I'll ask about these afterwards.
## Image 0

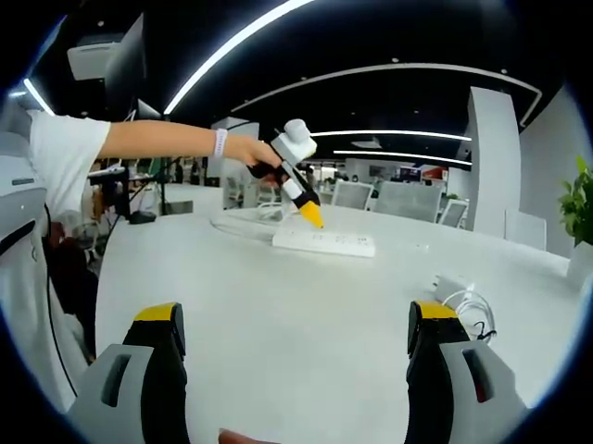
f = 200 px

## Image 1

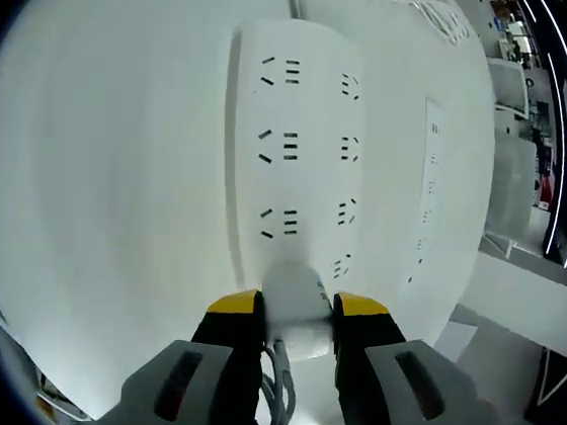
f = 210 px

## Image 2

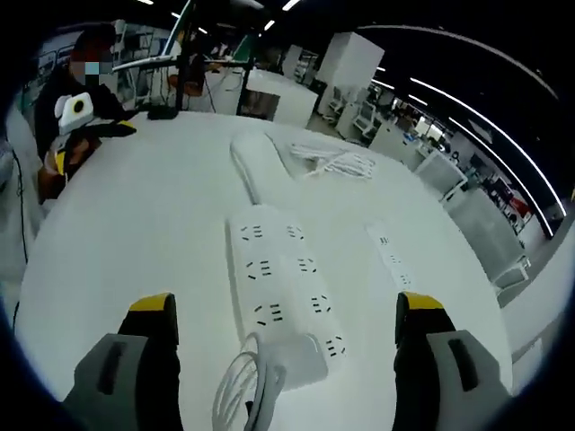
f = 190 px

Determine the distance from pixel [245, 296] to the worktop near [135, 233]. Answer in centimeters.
15.7
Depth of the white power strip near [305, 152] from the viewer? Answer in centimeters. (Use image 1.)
12.7
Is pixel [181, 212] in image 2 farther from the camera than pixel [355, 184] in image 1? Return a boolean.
True
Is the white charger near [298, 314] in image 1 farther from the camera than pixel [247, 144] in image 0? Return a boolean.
False
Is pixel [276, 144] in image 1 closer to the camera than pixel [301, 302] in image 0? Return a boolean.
True
